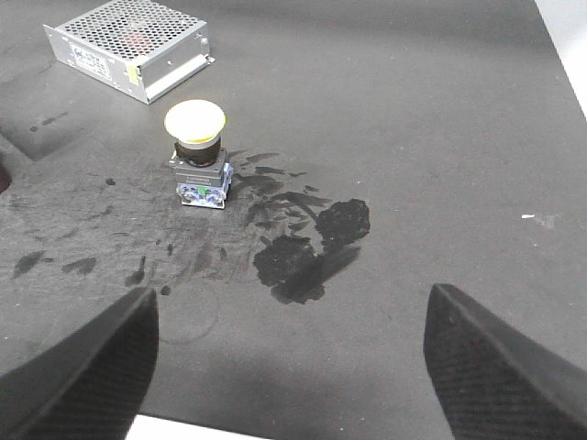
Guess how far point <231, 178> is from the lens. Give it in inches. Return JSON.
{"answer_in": 14.4}
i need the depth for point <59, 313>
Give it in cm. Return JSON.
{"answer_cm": 28.4}
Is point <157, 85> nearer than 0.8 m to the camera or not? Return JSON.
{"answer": true}
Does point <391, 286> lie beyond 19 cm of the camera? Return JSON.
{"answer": true}
